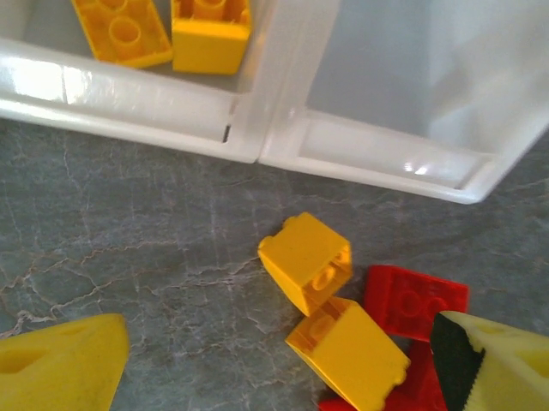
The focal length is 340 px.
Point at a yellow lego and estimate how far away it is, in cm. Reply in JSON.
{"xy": [307, 257], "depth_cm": 15.1}
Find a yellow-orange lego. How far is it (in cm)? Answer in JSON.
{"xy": [124, 32], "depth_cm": 14.6}
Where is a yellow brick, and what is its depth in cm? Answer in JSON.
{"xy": [340, 342], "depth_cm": 14.2}
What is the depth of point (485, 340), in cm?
7.2
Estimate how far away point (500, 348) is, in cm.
6.9
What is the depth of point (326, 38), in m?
0.114
